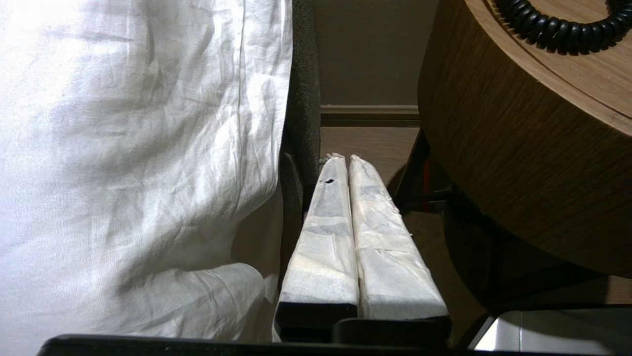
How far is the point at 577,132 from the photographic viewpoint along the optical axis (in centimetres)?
20.9

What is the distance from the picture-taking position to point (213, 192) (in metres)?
0.195

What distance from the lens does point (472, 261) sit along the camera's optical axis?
0.757m

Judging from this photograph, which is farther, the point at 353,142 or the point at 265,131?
the point at 353,142

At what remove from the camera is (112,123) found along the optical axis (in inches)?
6.11

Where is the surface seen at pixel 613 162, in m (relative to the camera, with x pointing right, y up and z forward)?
(0.189, 0.014, 0.204)

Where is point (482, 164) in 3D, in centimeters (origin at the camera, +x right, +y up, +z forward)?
(15.9, 1.9, 30.8)

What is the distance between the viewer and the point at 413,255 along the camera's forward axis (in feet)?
0.277

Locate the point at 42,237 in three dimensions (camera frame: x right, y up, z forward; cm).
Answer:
(-11.4, -2.2, 13.3)

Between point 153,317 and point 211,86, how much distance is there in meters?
0.142

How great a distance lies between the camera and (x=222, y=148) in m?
0.211

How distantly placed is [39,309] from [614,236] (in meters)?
0.363

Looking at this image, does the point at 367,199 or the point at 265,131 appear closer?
the point at 367,199

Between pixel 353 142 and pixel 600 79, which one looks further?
pixel 353 142

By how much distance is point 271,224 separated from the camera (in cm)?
34.1

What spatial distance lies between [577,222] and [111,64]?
0.340 metres

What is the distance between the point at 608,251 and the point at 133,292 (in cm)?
34.6

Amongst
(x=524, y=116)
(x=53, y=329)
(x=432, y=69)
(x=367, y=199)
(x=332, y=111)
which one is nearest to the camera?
(x=367, y=199)

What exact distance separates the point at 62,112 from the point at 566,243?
1.232 ft

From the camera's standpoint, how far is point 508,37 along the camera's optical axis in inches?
9.27

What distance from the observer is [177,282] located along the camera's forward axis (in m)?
0.179

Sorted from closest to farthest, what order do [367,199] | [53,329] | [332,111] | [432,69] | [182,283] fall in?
[367,199]
[53,329]
[182,283]
[432,69]
[332,111]

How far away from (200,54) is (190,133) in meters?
0.055
